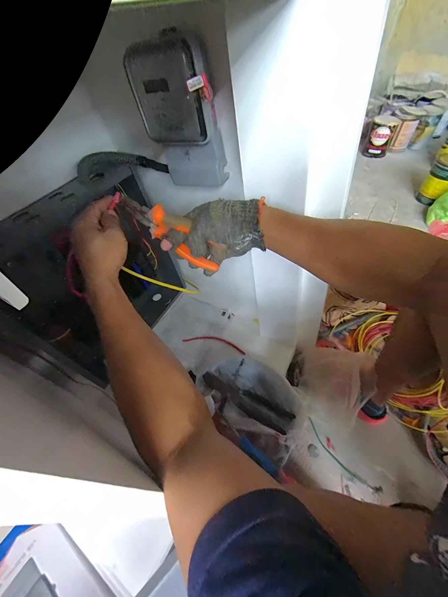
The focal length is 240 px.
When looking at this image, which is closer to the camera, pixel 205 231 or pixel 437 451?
pixel 205 231

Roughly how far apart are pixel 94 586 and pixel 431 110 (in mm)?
2664

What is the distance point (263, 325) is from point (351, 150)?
450 mm

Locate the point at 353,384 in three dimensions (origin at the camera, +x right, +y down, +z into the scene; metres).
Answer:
(0.339, 0.226, 0.626)

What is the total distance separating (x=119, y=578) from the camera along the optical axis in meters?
0.390

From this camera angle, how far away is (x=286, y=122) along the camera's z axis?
32.4cm

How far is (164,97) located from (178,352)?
59.8 cm

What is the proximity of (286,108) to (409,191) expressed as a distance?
1.402 metres

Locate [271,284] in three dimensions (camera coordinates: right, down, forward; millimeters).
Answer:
(112, -33, 561)

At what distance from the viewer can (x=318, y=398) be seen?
2.216ft

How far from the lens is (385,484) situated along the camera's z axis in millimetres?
589

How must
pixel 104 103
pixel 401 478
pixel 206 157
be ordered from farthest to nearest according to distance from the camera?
pixel 401 478 > pixel 104 103 > pixel 206 157

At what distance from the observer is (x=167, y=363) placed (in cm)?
29.1

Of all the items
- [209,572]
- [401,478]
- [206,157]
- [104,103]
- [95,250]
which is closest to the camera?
[209,572]

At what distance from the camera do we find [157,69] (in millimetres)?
330

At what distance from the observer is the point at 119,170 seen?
475 millimetres

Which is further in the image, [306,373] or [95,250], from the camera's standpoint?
[306,373]

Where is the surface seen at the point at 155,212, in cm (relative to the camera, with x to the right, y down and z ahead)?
(-10.5, -13.1, 36.4)

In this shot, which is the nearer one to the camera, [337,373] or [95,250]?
[95,250]

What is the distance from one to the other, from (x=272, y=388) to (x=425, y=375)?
44.1 centimetres

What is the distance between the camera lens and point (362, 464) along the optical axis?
621mm

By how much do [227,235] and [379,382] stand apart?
0.710 m

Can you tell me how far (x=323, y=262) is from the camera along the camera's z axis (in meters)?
0.305
